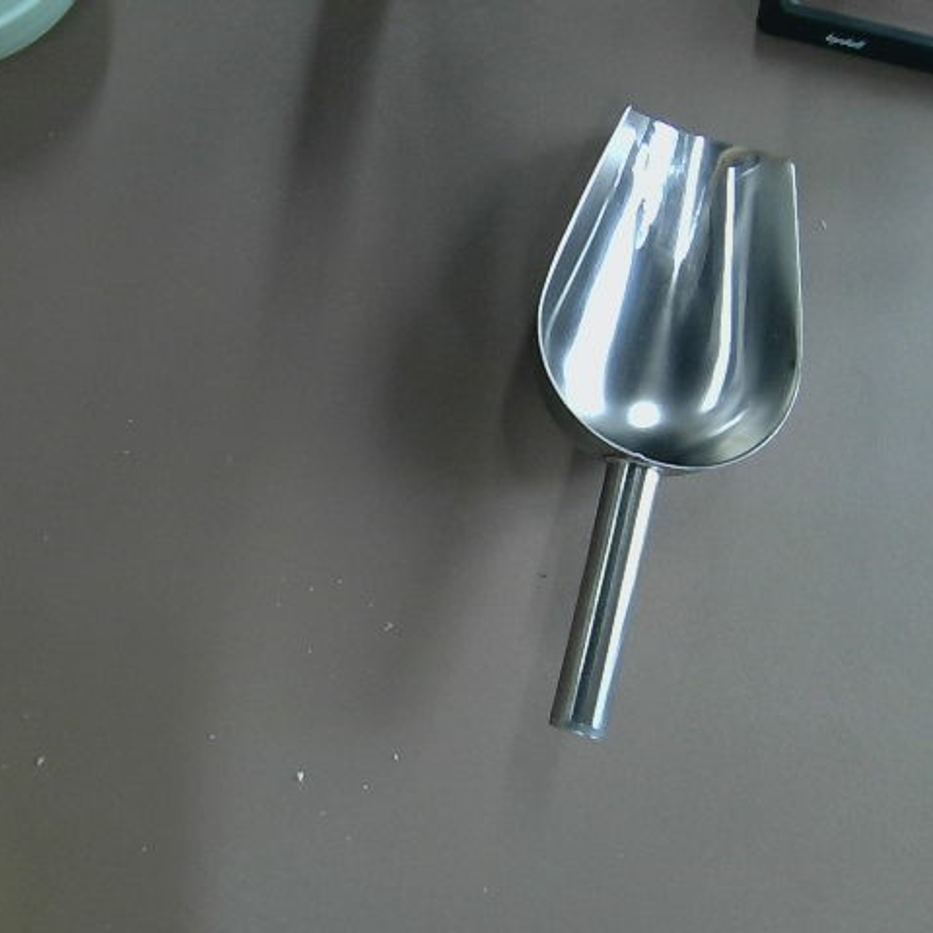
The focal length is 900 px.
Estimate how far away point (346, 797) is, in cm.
34.3
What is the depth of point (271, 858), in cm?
34.0
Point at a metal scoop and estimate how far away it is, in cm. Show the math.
Pixel: (669, 310)
Endpoints: (564, 423), (780, 423)
Apparent size = 780 − 564 = 216 px
Physical size ≈ 7.7 cm
Distance = focal length × physical size / apparent size = 900 × 7.7 / 216 = 32.1 cm
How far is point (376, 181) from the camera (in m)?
0.354
